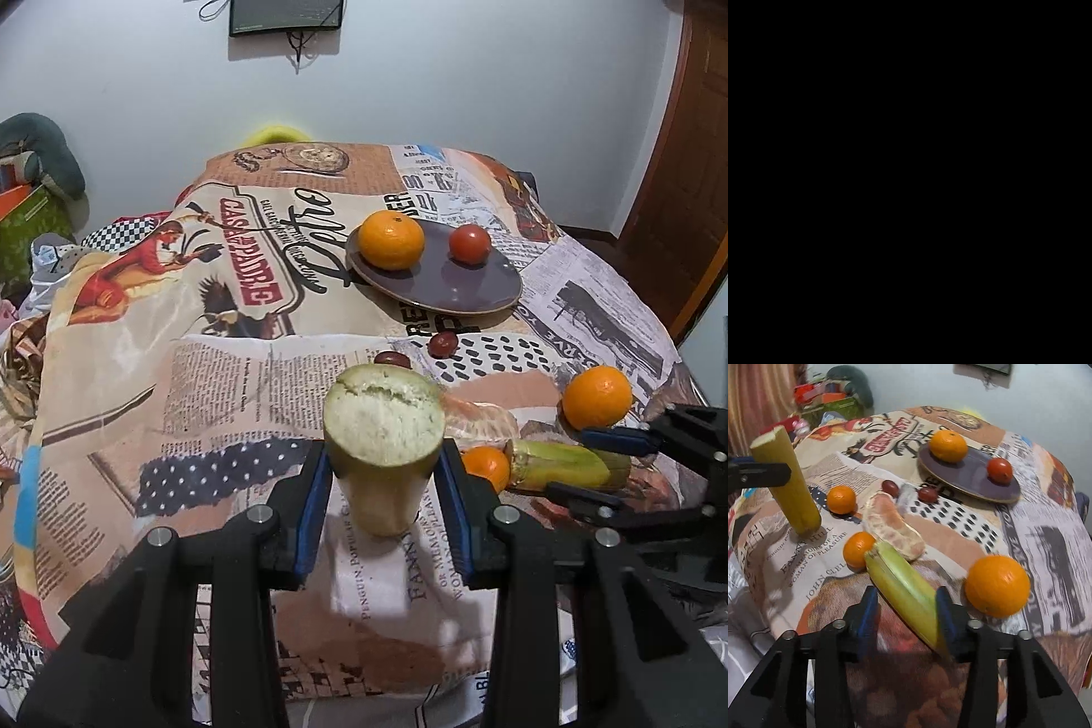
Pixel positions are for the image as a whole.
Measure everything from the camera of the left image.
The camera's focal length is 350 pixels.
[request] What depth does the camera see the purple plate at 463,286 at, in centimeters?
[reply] Its depth is about 35 cm.
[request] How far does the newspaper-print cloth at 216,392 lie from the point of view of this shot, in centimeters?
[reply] Close to 23 cm.
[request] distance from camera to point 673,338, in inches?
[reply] Around 37 in.
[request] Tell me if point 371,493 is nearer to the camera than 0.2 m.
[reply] yes
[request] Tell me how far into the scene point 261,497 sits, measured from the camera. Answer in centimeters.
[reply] Roughly 19 cm from the viewpoint.
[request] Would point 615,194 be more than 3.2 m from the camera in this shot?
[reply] no
